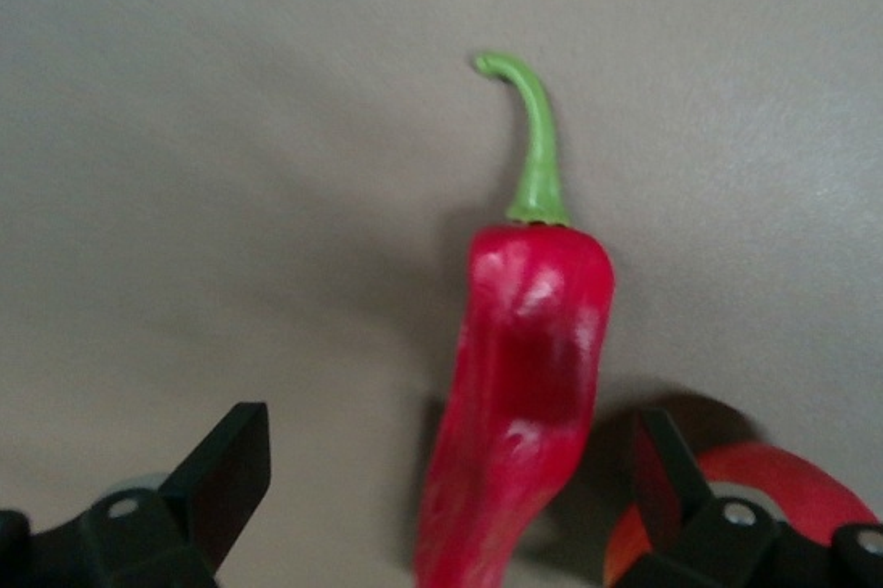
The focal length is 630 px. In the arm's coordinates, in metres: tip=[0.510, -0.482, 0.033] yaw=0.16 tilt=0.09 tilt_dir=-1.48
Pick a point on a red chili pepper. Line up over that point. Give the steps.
Red chili pepper: pixel (542, 281)
Where the gripper would land: (453, 432)
Gap right in the picture ≈ 0.024 m
Gap up in the picture ≈ 0.044 m
Picture right, in the arm's axes = (cos(yaw), sin(yaw)) = (cos(0.16), sin(0.16)) = (0.987, 0.159)
Picture up, in the arm's axes = (-sin(yaw), cos(yaw)) = (-0.159, 0.987)
Move = gap right · picture right + gap up · picture up = 0.024 · (0.987, 0.159) + 0.044 · (-0.159, 0.987) = (0.017, 0.047) m
Target = tip + move = (0.510, -0.482) + (0.017, 0.047) = (0.527, -0.435) m
Length of the move = √(0.017² + 0.047²) = 0.050 m
Lined up before moving (within 0.02 m)? 0.050 ≥ 0.02, so no
